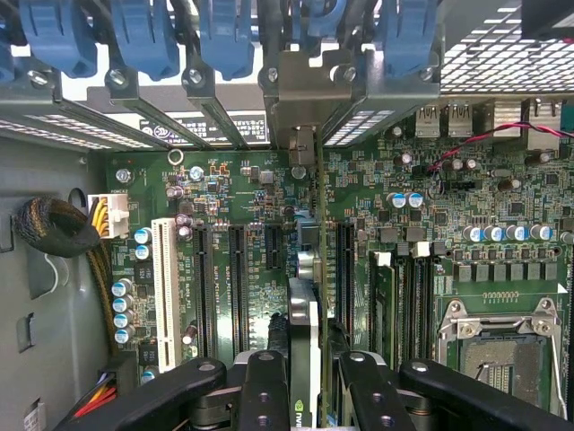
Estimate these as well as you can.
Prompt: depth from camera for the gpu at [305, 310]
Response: About 13.5 centimeters.

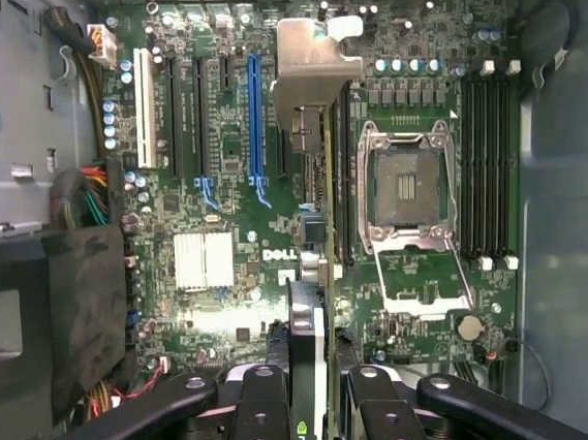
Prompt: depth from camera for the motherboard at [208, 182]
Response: About 30.5 centimeters.

